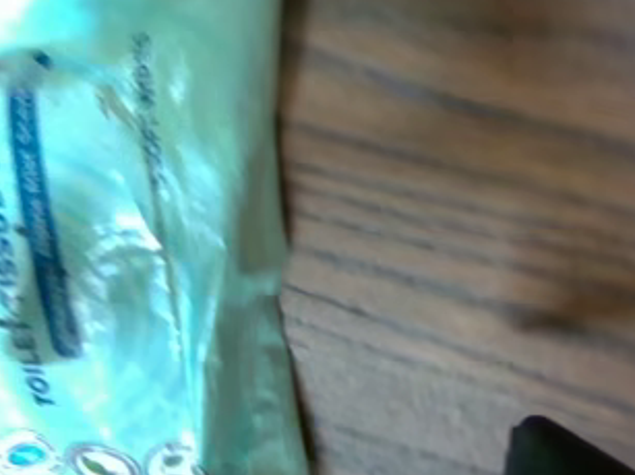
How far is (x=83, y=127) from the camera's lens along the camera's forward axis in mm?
87

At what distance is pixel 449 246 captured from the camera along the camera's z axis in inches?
4.41

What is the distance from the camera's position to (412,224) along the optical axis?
112 millimetres

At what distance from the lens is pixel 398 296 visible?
118 mm

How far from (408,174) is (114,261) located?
0.048 meters

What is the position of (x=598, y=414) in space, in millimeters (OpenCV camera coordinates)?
(46, 29, 119)

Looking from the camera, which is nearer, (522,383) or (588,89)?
(588,89)

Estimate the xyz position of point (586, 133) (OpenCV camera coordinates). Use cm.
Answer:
(3.8, -1.5, 10.1)

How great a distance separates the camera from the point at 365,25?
0.100m

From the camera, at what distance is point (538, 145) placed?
4.05 inches

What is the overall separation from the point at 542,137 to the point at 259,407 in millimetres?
67

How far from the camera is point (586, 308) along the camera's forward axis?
11.2cm

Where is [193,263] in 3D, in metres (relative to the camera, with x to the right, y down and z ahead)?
(-0.019, 0.004, 0.099)

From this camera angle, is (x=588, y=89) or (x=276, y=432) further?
(x=276, y=432)

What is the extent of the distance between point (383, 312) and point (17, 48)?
0.073m

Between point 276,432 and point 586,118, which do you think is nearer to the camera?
point 586,118

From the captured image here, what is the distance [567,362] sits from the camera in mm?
116

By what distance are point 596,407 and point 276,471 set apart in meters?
0.057

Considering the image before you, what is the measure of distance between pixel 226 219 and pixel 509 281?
0.047 meters

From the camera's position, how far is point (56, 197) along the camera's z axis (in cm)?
9.1
